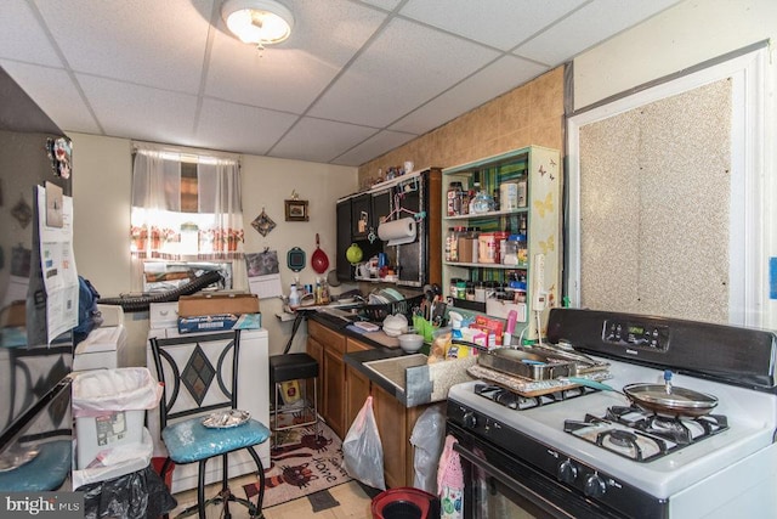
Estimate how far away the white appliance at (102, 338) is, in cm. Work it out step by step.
Endpoints: (100, 305), (100, 369)
Actual size ~ 31.8 cm
Apparent size = 369 - 305 = 64 px
Focal length ~ 380 px
Depth = focal length * actual size / apparent size = 380 * 31.8 / 64 = 188.8 cm
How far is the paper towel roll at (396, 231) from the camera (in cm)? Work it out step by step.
Endpoints: (377, 236), (417, 228)
Actual size ~ 29.8 cm
Apparent size = sqrt((417 - 377)**2 + (236 - 228)**2) = 41 px
Depth = focal length * actual size / apparent size = 380 * 29.8 / 41 = 276.2 cm
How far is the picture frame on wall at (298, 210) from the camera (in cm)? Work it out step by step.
Endpoints: (284, 210), (308, 210)
Actual size ~ 24.8 cm
Apparent size = 308 - 284 = 24 px
Depth = focal length * actual size / apparent size = 380 * 24.8 / 24 = 392.7 cm
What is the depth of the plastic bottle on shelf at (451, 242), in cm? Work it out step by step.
Endpoints: (451, 227), (451, 262)
Actual size ~ 22.2 cm
Apparent size = 262 - 227 = 35 px
Depth = focal length * actual size / apparent size = 380 * 22.2 / 35 = 241.0 cm
